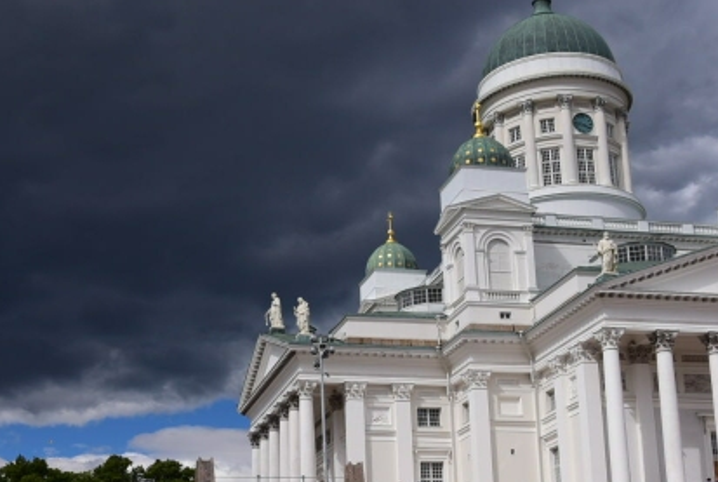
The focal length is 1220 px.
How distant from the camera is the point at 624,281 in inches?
2191

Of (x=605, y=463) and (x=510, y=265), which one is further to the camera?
(x=510, y=265)

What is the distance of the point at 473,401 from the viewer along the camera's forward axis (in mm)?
61671

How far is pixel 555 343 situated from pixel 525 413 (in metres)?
4.59

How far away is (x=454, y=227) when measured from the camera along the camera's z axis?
2690 inches

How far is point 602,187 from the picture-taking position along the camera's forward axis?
76659 millimetres

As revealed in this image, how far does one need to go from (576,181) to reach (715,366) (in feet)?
77.7

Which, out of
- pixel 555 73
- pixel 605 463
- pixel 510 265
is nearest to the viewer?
pixel 605 463

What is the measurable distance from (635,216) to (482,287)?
53.7 ft

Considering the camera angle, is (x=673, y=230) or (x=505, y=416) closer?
(x=505, y=416)

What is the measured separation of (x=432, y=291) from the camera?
3028 inches

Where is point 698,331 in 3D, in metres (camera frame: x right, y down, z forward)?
(15.25, 4.13, 56.42)

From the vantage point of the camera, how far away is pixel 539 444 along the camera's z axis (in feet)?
204

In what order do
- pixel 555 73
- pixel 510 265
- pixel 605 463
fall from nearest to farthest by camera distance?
pixel 605 463, pixel 510 265, pixel 555 73

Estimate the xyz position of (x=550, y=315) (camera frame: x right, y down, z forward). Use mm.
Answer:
(9158, 3627, 59568)

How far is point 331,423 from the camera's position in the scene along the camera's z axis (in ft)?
229

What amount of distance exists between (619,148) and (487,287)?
20.5 m

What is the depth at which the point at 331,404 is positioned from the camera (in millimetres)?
67689

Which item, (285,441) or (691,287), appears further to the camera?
(285,441)

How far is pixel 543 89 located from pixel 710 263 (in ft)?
83.3

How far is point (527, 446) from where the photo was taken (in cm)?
6214

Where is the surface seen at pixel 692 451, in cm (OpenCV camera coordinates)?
(1597, 1013, 5954)

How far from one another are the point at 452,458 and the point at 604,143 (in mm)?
25089
